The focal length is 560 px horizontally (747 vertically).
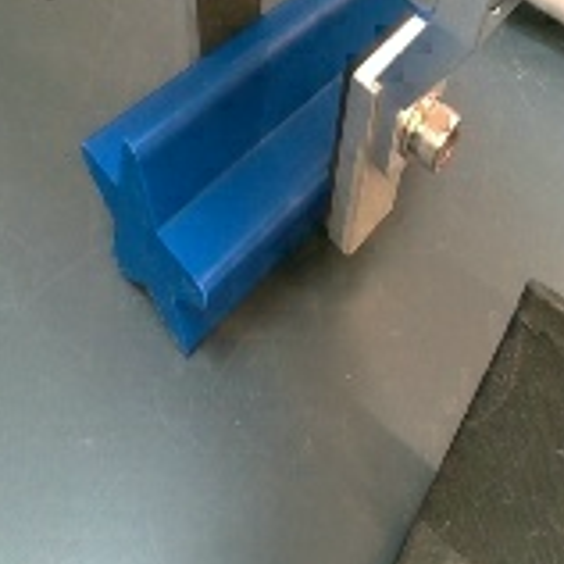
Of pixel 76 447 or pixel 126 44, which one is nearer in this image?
pixel 76 447

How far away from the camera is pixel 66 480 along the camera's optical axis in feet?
0.38

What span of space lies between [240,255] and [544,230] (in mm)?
93

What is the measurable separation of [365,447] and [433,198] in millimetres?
64

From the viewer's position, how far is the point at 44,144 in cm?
15.8

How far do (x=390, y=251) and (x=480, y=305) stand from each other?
0.03 meters

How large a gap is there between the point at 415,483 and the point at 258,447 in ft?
0.11

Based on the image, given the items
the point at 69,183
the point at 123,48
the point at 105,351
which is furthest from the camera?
the point at 123,48

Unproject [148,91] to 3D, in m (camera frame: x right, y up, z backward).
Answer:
(-0.042, 0.045, -0.173)

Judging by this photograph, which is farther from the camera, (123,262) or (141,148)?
(123,262)

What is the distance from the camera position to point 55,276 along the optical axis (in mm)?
138

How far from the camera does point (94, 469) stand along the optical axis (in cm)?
11.7

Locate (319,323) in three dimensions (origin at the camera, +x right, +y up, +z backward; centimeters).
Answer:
(0.9, -0.8, -13.9)

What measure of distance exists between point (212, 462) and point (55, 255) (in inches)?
2.33

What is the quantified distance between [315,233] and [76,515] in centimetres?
7.9

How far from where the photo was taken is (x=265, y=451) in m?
0.12

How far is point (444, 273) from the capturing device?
0.495 feet

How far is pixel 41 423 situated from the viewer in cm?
12.0

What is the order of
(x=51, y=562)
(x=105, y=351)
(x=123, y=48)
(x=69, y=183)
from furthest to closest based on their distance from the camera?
(x=123, y=48) → (x=69, y=183) → (x=105, y=351) → (x=51, y=562)

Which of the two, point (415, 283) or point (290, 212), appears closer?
point (290, 212)

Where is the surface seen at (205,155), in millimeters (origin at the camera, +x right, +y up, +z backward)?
(-17, 21, -125)

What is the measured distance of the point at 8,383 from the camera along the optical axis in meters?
0.12

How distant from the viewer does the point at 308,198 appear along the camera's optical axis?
0.13 metres
